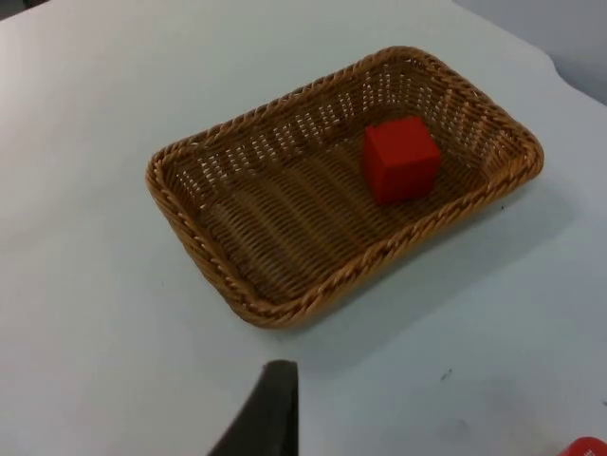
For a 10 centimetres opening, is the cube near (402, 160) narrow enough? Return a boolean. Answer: True
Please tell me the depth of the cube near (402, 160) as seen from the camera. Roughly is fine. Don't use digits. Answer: Forty-six centimetres
